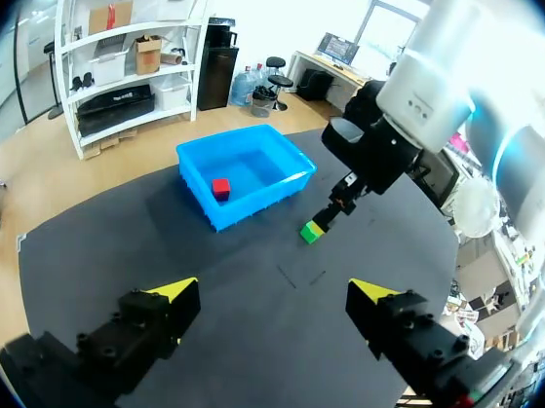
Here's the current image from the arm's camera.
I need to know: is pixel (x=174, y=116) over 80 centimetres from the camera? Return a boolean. true
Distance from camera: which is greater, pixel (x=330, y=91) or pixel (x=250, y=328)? pixel (x=330, y=91)
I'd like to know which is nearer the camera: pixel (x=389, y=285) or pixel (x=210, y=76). pixel (x=389, y=285)
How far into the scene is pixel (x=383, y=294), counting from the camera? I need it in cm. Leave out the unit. 8.0
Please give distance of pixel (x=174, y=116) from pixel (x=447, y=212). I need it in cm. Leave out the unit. 242.3
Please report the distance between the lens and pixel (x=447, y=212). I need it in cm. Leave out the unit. 106.3
